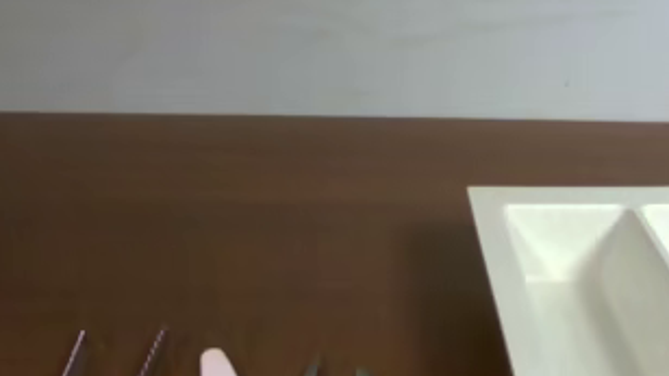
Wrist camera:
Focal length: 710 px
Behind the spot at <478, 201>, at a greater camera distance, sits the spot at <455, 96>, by two hundred fourteen millimetres.
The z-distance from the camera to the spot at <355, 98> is six hundred twenty-three millimetres.
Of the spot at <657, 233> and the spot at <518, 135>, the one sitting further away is the spot at <518, 135>.
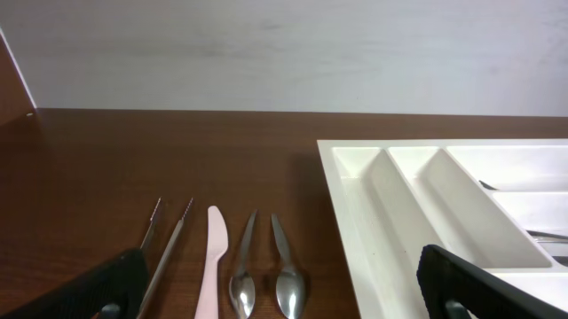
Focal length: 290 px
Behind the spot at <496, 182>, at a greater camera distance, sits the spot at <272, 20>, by one hundred twenty-three millimetres.
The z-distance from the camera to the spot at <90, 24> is five hundred thirty-eight millimetres.
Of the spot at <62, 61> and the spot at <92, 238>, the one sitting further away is the spot at <62, 61>.
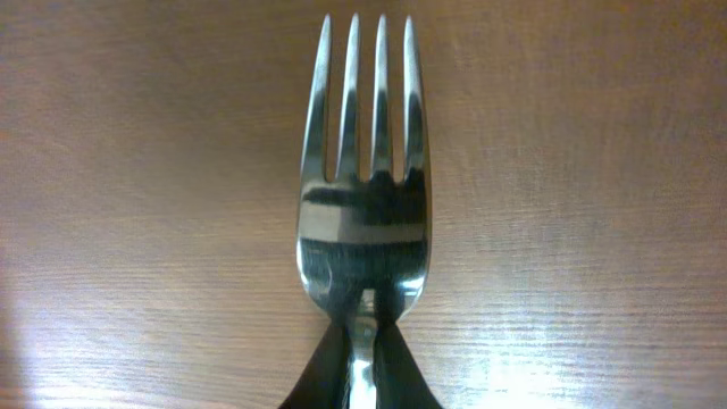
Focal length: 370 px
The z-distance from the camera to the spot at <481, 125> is one hundred thirty-six millimetres.
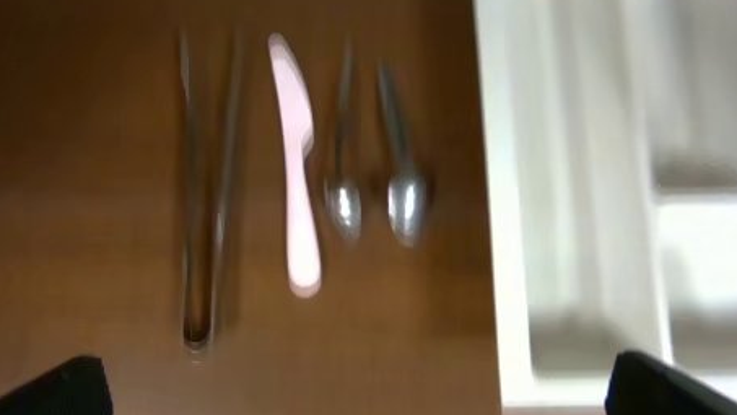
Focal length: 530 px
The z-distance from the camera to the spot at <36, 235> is three hundred seventy millimetres.
